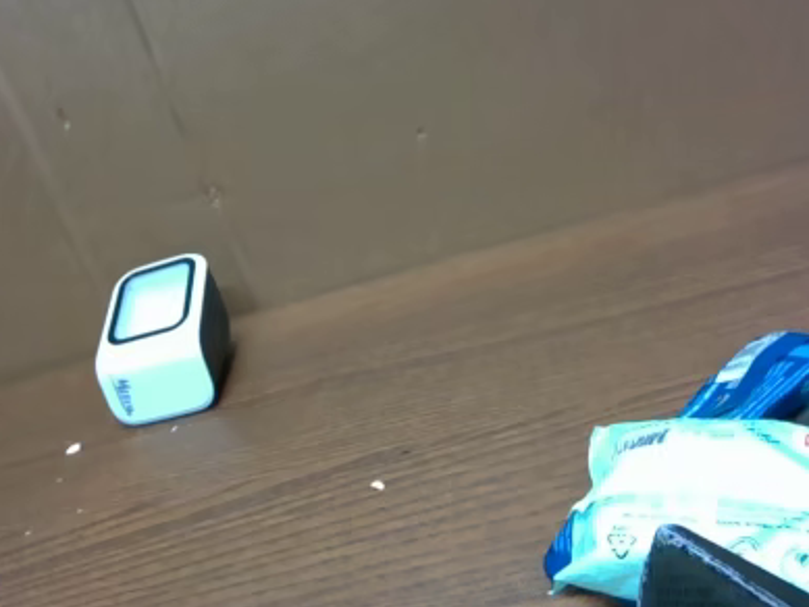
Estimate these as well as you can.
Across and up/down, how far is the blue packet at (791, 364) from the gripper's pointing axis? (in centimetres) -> right: 21.5 cm and down: 7.6 cm
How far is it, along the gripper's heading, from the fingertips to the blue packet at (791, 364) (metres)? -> 0.195 m
